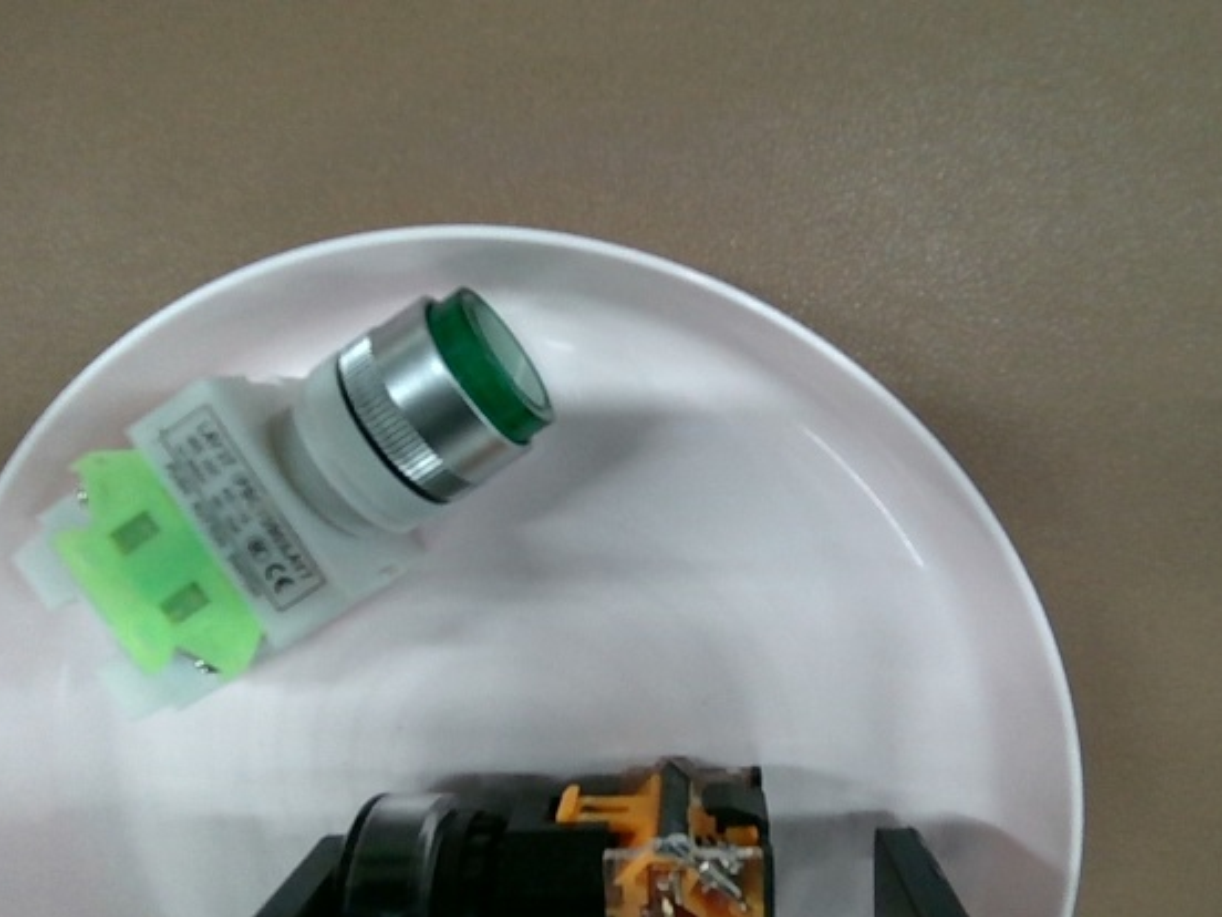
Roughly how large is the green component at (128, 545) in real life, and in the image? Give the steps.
Real size ≈ 3.5 cm
Edge pixels: (75, 471), (221, 674)
Size in pixels = √((221 - 75)² + (674 - 471)²) = 250 px
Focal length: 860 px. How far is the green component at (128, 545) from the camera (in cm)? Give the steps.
Distance from the camera = focal length × real size / size in pixels = 860 × 3.5 / 250 = 12.0 cm
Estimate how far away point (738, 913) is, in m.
0.127
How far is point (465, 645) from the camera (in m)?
0.149
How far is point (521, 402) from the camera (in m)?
0.120
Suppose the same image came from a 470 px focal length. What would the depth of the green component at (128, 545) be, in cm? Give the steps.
Distance from the camera = focal length × real size / size in pixels = 470 × 3.5 / 250 = 6.6 cm
